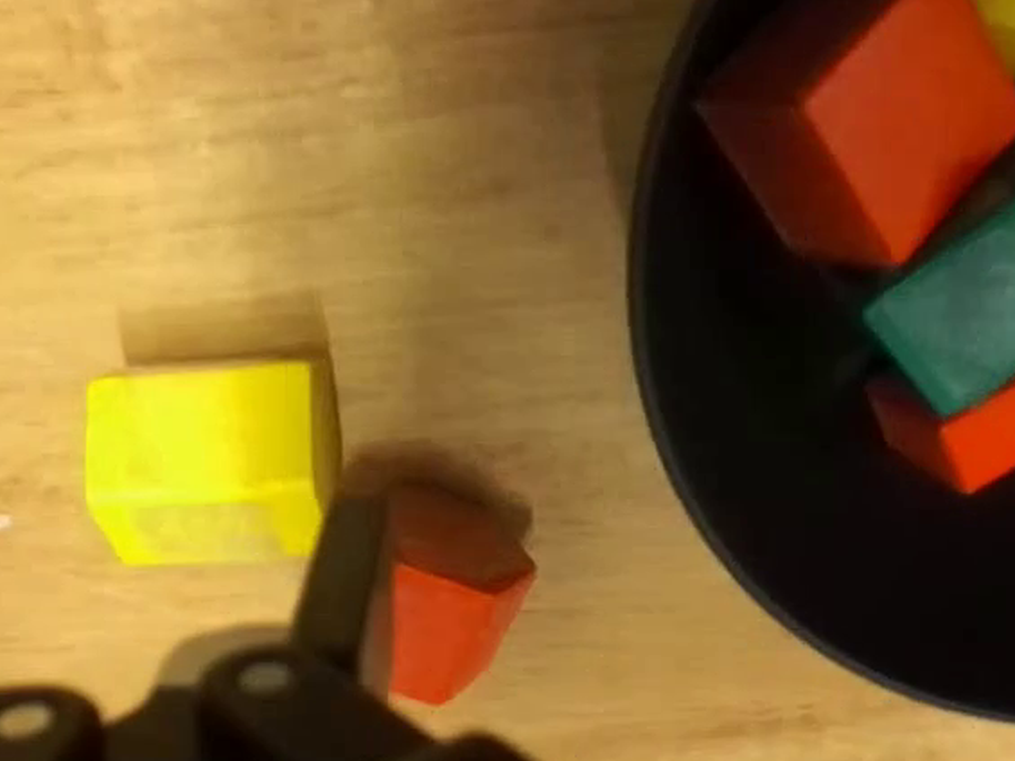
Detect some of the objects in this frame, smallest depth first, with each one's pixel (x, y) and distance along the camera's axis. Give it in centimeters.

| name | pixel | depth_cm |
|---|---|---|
| yellow block | [214, 462] | 23.2 |
| red block | [460, 575] | 24.8 |

